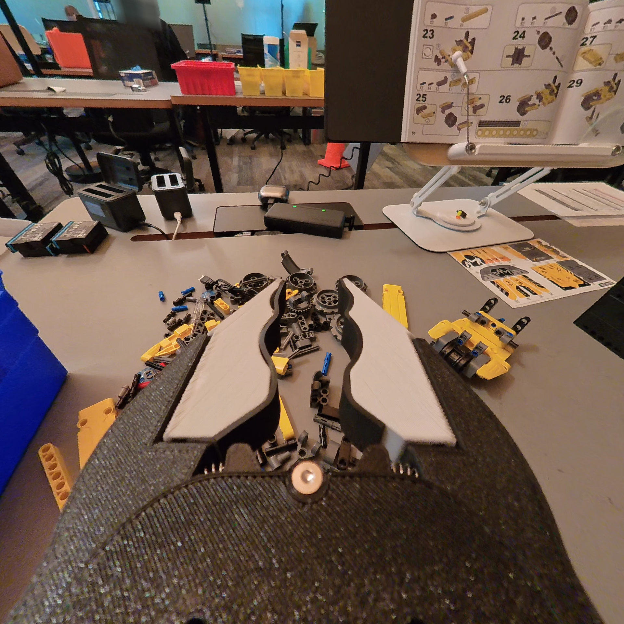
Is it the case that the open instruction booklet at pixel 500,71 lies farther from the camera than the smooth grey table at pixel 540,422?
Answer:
Yes
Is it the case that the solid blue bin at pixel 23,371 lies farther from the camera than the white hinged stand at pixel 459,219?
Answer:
No
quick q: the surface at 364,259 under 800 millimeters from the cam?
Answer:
Yes
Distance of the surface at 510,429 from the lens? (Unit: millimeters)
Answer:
215 millimeters
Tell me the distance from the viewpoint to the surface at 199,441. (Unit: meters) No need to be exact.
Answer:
0.06 meters
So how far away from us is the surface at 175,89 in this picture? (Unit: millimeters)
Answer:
1436 millimeters
